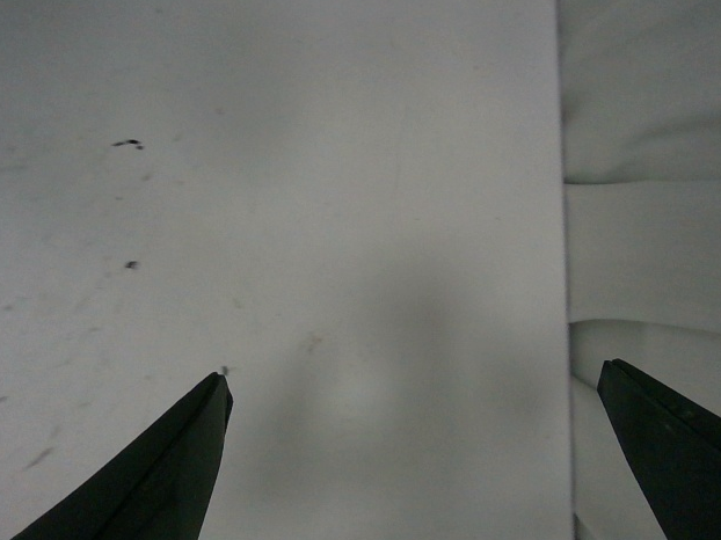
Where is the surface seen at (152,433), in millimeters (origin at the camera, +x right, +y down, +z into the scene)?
(-37, 29, 80)

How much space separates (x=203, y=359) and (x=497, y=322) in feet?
0.591

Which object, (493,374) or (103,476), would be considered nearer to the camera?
(103,476)

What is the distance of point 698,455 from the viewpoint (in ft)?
0.236

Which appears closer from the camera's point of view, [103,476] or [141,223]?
[103,476]

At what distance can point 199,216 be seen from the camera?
0.203 meters

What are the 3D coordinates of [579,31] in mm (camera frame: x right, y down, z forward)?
(122, -134, 258)

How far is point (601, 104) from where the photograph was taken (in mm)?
252

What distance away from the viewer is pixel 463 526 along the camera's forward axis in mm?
293

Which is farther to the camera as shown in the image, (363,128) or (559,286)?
(559,286)

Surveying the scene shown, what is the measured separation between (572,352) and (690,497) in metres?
0.239

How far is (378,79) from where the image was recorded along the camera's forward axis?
241mm

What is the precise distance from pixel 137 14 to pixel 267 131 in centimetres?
6.8

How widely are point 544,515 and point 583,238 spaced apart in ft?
0.663

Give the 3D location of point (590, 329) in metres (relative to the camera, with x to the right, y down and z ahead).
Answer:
(0.141, 0.037, 0.282)

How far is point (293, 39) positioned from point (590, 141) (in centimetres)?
17.3

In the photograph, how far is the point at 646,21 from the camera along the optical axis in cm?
21.9

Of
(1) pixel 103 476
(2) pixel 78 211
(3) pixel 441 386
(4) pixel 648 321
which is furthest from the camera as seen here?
(3) pixel 441 386

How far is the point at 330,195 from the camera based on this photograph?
0.233 metres

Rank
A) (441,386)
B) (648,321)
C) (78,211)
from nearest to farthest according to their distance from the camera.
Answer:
(78,211) → (648,321) → (441,386)

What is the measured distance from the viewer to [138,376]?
195 millimetres

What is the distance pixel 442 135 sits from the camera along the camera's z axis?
26.3 centimetres

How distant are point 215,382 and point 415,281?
177mm
